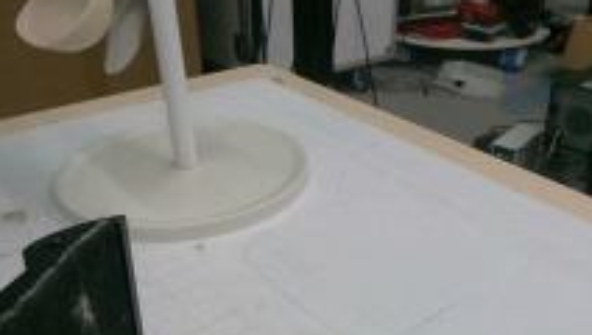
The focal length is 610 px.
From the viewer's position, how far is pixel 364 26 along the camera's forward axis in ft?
8.41

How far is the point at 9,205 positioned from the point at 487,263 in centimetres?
37.5

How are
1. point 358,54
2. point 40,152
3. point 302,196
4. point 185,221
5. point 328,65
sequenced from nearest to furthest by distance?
point 185,221
point 302,196
point 40,152
point 328,65
point 358,54

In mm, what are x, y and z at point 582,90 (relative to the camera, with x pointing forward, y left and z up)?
(1571, -767, 207)

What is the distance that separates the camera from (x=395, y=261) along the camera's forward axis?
413 millimetres

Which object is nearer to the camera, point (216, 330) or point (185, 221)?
point (216, 330)

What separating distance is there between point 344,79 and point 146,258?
2.34 meters

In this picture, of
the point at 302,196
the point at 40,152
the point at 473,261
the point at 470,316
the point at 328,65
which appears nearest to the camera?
the point at 470,316

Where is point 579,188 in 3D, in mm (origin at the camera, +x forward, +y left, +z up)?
(1650, -806, -58)

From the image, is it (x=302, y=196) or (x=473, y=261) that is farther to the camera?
(x=302, y=196)

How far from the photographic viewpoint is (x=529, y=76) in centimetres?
281.4

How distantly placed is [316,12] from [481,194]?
3.698ft

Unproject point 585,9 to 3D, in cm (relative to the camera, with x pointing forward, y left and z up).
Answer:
(308.9, -151.2, 82.7)

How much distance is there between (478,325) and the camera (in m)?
0.35

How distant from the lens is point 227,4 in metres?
2.32

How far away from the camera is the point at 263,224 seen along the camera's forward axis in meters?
0.46

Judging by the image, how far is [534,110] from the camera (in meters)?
2.43

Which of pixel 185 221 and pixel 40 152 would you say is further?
pixel 40 152

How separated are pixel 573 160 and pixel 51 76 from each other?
5.051 ft

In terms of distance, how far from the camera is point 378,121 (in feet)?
2.12

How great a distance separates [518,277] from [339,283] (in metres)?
0.12

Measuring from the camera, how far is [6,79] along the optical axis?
184.0 centimetres

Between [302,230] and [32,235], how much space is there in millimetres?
199
